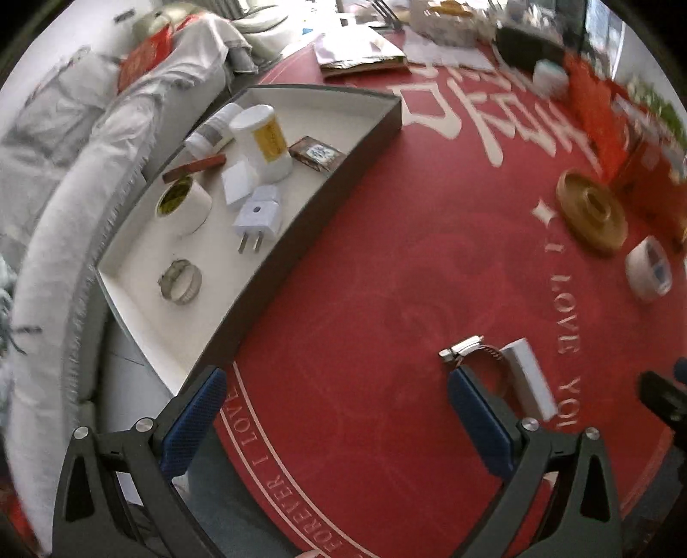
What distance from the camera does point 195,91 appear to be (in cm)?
77.3

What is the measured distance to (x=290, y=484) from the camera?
12.6 cm

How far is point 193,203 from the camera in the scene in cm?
18.5

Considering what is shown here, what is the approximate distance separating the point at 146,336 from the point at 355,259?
172 mm

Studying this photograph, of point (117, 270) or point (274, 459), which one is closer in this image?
point (274, 459)

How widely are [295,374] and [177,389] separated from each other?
3.00 inches

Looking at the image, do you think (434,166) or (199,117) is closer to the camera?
(434,166)

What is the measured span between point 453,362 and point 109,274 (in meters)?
0.328

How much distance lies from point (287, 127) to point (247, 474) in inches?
11.96

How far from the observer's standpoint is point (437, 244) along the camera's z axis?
161 mm

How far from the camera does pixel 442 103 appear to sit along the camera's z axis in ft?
0.710

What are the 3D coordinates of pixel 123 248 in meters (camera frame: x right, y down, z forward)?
(-0.232, -0.049, 0.215)

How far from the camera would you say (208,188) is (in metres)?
0.220

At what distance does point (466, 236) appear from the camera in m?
0.159

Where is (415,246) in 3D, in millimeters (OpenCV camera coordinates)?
(50, -30, 163)

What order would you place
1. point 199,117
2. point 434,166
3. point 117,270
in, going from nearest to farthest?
1. point 434,166
2. point 117,270
3. point 199,117

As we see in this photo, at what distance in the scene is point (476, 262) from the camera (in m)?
0.152

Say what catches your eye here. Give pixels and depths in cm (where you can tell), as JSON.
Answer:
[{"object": "small brown patterned box", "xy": [317, 153], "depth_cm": 19.2}, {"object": "flat white rectangular block", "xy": [530, 378], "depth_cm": 10.3}, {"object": "metal hose clamp ring", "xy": [180, 281]}]
